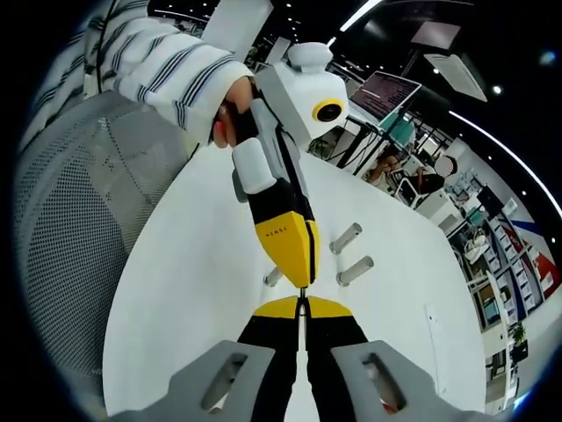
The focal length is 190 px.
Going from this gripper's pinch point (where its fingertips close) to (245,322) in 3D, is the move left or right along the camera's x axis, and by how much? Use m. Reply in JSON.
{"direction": "left", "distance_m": 0.057}

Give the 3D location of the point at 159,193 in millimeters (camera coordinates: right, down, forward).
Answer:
(-211, -34, 237)

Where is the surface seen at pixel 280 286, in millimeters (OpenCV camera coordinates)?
(-16, 92, 228)

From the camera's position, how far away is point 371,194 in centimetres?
56.1

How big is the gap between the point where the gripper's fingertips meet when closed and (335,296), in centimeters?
15.1

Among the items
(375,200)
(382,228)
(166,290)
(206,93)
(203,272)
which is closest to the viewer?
(206,93)

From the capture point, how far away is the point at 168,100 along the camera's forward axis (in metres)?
0.109

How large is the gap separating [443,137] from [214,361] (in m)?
6.736

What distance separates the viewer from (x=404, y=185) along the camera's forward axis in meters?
1.907

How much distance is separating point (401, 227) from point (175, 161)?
0.623 m

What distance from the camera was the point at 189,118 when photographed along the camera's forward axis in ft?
0.413

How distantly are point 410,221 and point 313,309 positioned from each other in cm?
67.1

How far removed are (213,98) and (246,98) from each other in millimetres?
29

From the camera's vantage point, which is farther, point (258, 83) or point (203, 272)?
point (203, 272)

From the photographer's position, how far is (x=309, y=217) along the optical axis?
0.458 ft

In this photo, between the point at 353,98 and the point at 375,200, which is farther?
the point at 353,98

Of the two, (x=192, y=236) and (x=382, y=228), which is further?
(x=382, y=228)

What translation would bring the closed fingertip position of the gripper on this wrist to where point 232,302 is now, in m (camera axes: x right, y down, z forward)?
(-0.072, 0.037, 0.060)

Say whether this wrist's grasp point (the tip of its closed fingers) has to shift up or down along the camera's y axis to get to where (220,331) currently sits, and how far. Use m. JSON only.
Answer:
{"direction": "down", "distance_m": 0.060}

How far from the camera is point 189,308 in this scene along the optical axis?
6.21 inches

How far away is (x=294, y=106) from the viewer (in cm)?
12.1

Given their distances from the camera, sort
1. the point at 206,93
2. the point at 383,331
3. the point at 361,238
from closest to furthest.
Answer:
1. the point at 206,93
2. the point at 383,331
3. the point at 361,238

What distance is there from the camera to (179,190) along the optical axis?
0.250m

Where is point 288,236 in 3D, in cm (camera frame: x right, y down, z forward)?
(-0.3, 1.3, 10.8)

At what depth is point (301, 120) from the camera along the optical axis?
5.38 inches

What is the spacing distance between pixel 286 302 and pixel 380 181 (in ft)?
7.760
